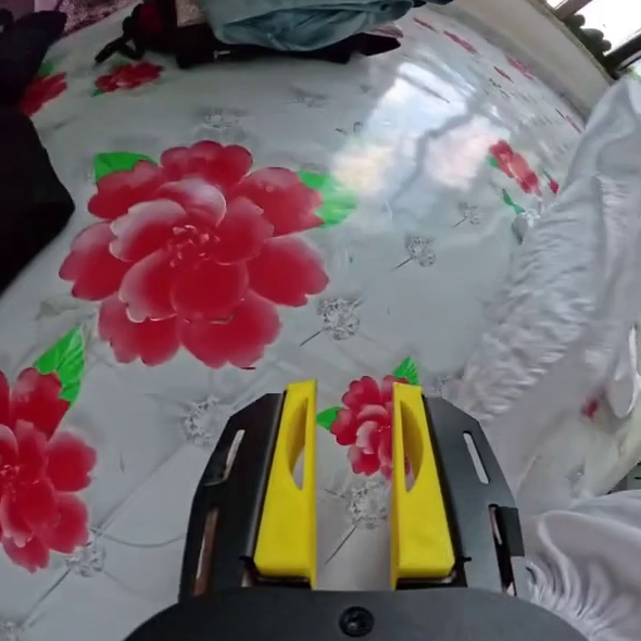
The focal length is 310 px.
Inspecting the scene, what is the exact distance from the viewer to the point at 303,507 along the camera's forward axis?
0.066m

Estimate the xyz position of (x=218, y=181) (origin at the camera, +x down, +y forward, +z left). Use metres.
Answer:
(-0.108, 0.223, 0.079)

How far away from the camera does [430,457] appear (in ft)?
0.254

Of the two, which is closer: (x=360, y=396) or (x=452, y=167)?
(x=360, y=396)

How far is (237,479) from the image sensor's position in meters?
0.074

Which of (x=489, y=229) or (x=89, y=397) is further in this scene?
(x=489, y=229)

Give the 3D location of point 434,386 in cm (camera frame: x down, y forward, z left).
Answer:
(4.8, 21.8, -8.6)

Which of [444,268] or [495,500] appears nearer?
[495,500]

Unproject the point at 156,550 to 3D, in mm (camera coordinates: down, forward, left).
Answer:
(119, 125, 97)

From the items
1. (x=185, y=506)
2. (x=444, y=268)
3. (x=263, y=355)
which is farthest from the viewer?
(x=444, y=268)

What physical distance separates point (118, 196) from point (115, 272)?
0.066 metres

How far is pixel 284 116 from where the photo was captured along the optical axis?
274 mm

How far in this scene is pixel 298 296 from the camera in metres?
0.209

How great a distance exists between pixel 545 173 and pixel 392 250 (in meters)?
0.503

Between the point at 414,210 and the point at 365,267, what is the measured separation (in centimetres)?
9.6

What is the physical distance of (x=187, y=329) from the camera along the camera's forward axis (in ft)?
0.592

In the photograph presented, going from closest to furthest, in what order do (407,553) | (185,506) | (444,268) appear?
(407,553), (185,506), (444,268)

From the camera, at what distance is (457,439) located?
83mm

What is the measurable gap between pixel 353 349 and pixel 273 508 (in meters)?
0.149

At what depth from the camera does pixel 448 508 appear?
0.062m

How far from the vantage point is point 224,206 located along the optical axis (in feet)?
0.710

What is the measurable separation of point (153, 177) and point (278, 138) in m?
0.113

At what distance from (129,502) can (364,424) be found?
0.153 metres
